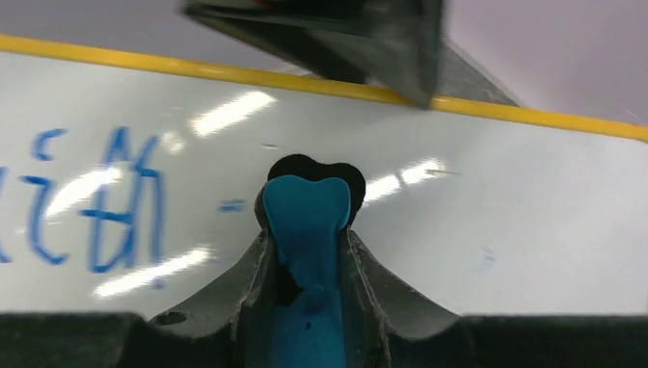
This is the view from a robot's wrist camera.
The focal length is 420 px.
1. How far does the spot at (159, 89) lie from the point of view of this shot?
15.6 cm
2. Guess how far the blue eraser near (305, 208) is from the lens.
14.0 cm
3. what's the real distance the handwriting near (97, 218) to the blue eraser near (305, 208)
8.3 cm
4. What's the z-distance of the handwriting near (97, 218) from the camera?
15.7 cm
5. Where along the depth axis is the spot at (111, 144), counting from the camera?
15.6 cm
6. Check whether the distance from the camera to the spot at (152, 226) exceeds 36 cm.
No
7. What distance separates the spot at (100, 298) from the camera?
15.9 cm
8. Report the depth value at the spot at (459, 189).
17.0 cm
